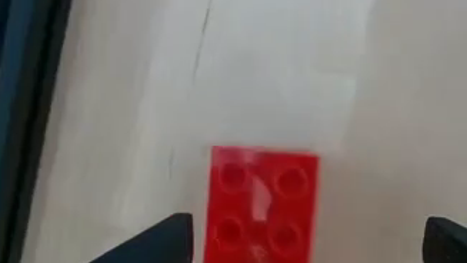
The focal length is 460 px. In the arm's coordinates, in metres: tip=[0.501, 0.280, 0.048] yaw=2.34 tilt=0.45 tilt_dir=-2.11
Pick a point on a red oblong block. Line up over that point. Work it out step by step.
Red oblong block: at (263, 256)
Where the gripper would land: (314, 230)
Offset right in the image ~ -0.014 m
Offset up in the image ~ -0.007 m
Image right, in the arm's axes = (cos(yaw), sin(yaw)) = (cos(2.34), sin(2.34)) = (-0.696, 0.718)
Image up, in the arm's axes = (-sin(yaw), cos(yaw)) = (-0.718, -0.696)
Move = offset right * image right + offset up * image up = -0.014 * (-0.696, 0.718) + (-0.007) * (-0.718, -0.696) = (0.015, -0.005) m
Target = tip + move = (0.501, 0.280) + (0.015, -0.005) = (0.516, 0.275) m
Length of the move = sqrt(0.015**2 + (-0.005)**2) = 0.016 m
Lined up before the move (within 0.02 m)? 0.016 < 0.02, so yes
